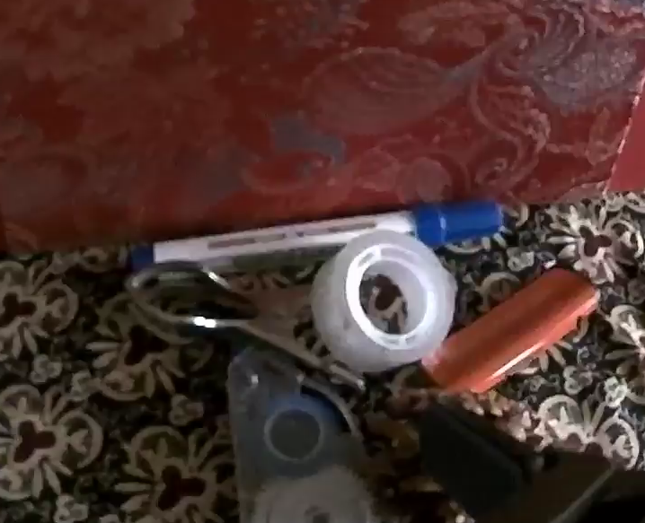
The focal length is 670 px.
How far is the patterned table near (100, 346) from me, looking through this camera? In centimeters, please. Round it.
Roughly 21 centimeters from the viewpoint.

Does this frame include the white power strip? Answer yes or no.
No.

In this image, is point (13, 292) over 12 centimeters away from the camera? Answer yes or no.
Yes.

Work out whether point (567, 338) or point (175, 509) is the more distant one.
Point (567, 338) is more distant.

